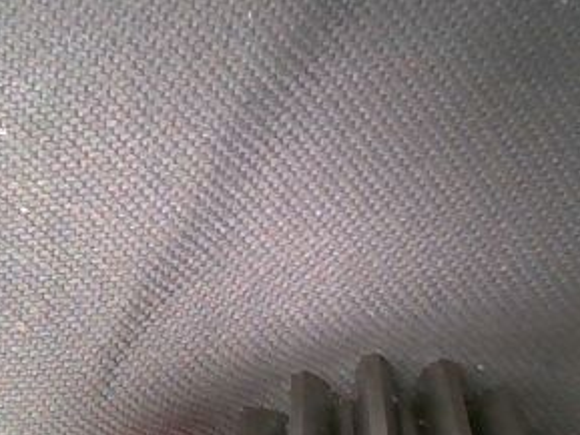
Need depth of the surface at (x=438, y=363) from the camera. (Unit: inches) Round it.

Depth: 3 in.

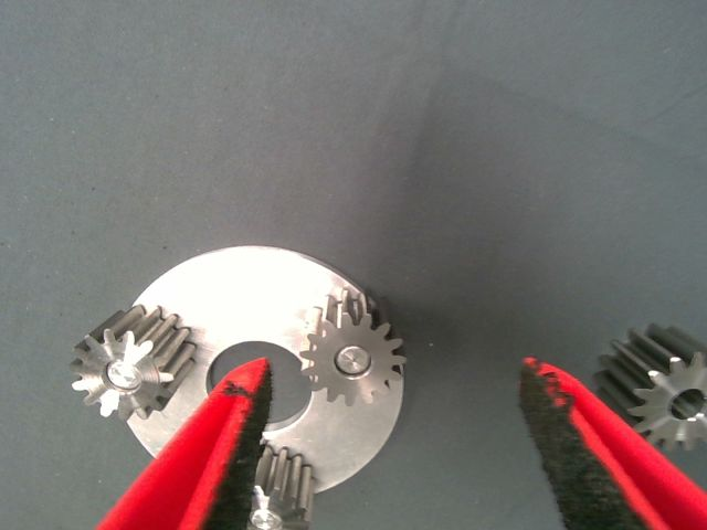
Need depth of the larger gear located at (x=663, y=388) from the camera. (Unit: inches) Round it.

Depth: 7 in.

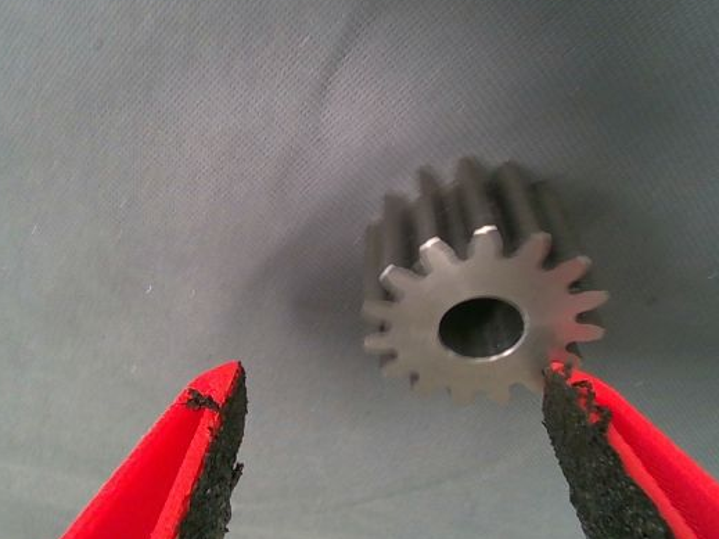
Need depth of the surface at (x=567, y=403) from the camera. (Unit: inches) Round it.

Depth: 3 in.

